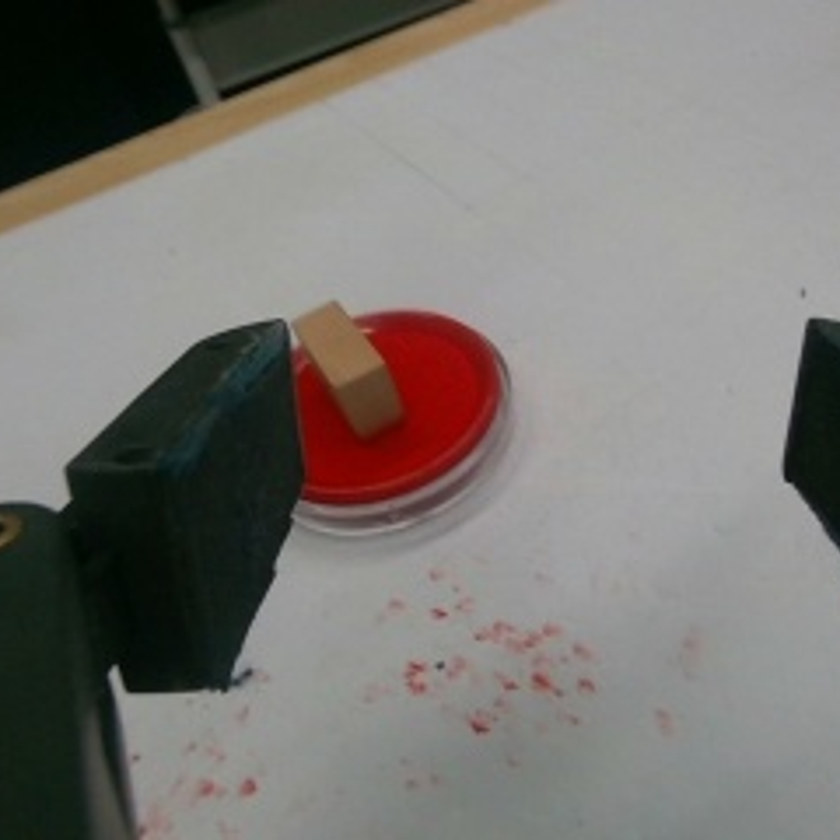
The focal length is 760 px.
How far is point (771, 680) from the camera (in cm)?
16.6
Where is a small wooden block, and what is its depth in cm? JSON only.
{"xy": [348, 365], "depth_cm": 19.9}
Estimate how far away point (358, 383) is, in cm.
19.8
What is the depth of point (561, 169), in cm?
32.1
